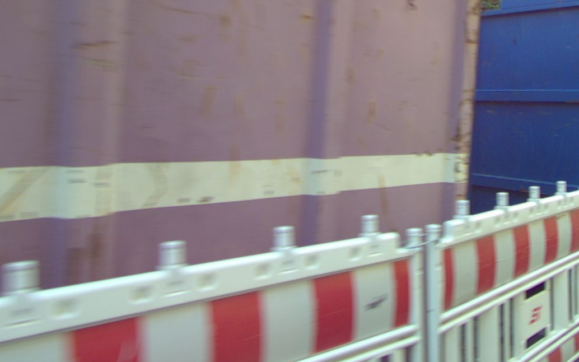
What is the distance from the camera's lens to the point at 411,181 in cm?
576

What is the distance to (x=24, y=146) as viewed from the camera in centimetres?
164

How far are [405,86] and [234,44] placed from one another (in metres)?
1.06

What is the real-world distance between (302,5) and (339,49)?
0.25m

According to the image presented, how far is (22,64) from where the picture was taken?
1.62 meters

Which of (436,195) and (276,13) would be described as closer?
(276,13)

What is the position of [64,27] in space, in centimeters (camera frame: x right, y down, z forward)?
(-68, -44, 165)

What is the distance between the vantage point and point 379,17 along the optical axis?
2486 mm

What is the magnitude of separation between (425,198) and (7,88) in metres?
4.65

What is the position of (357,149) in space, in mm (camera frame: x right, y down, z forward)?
(316, -141, 2555)

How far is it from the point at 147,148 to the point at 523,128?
393 cm

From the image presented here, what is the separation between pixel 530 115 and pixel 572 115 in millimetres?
359

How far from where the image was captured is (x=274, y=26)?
210cm

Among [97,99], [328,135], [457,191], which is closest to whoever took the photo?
[97,99]

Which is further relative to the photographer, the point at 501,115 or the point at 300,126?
the point at 501,115

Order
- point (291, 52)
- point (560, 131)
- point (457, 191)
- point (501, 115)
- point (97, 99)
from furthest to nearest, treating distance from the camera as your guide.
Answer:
point (457, 191)
point (501, 115)
point (560, 131)
point (291, 52)
point (97, 99)

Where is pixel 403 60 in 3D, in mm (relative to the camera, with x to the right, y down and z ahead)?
(552, -560, 2629)

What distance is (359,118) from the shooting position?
8.30 feet

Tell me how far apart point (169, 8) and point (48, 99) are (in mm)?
466

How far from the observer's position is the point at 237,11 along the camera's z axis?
191cm

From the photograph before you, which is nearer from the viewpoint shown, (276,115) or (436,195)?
(276,115)

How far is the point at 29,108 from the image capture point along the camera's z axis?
5.43ft

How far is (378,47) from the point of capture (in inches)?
99.0
